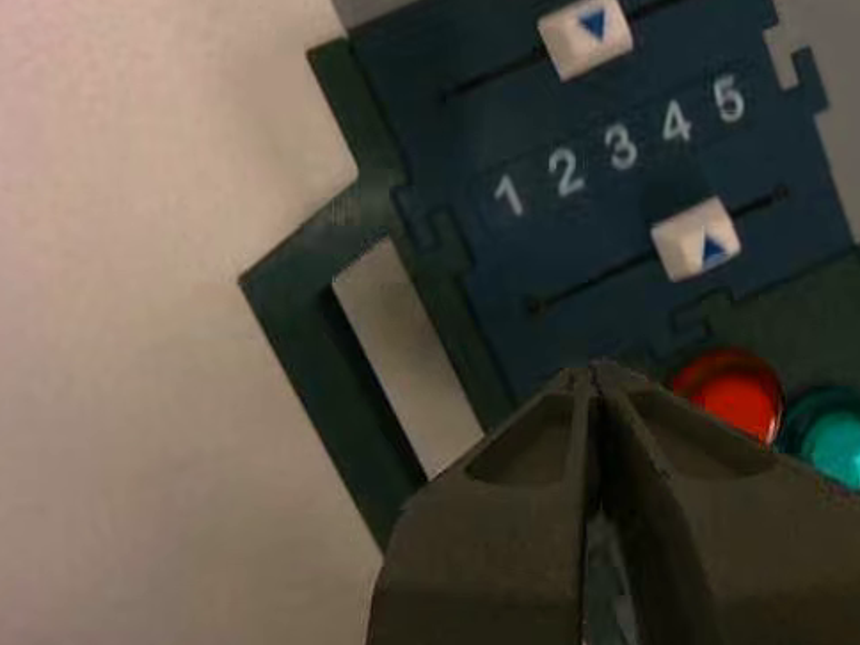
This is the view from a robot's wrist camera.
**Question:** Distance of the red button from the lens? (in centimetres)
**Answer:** 19.6

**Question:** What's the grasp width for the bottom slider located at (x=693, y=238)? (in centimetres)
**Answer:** 2.0

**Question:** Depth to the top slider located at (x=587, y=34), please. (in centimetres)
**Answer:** 16.8

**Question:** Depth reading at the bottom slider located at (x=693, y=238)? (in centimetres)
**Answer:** 18.4

